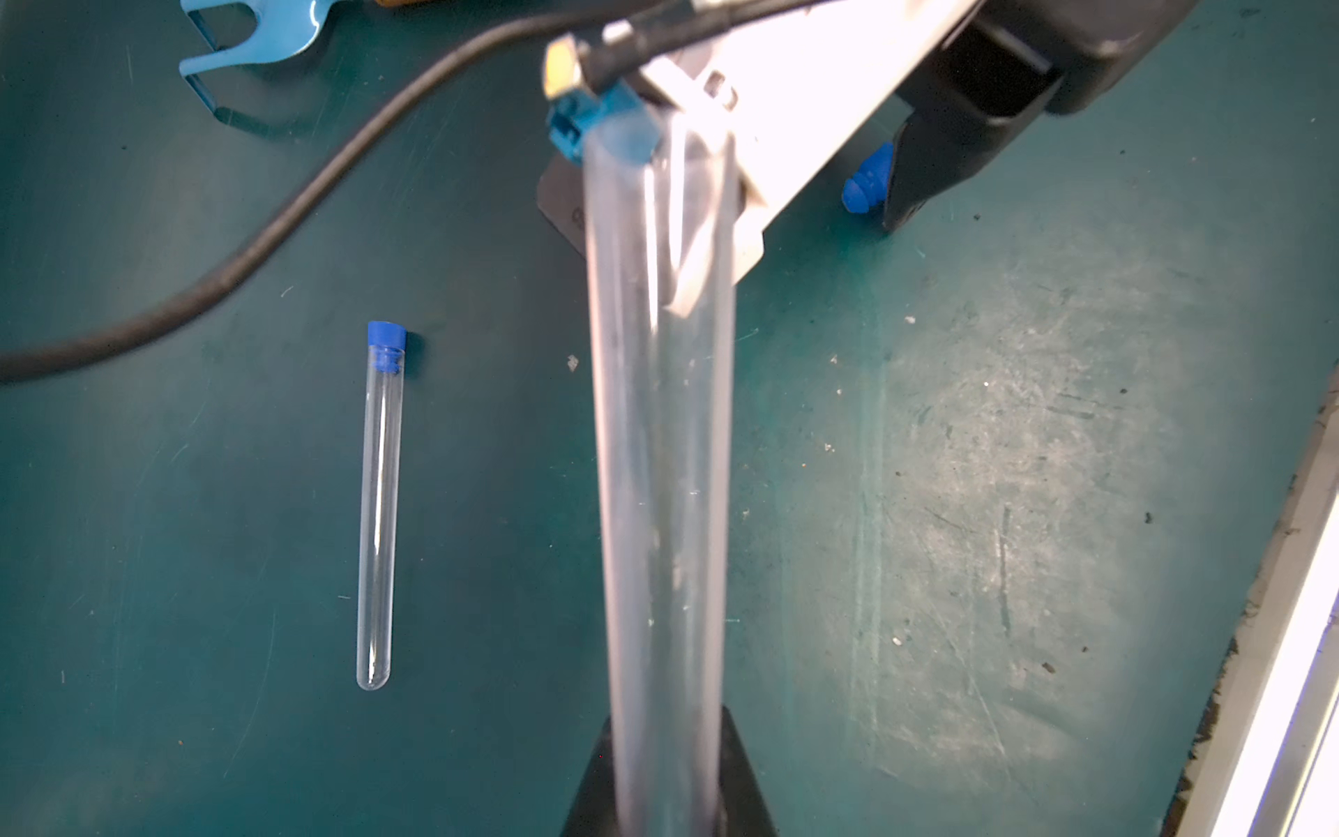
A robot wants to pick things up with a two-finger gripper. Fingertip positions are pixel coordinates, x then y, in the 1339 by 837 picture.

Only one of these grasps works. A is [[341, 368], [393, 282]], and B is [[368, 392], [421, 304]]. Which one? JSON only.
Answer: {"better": "B", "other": "slips"}

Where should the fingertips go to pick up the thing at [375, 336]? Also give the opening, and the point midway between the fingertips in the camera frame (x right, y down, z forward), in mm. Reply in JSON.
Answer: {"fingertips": [[365, 342], [423, 348]], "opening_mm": 32, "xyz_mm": [-127, -47, 222]}

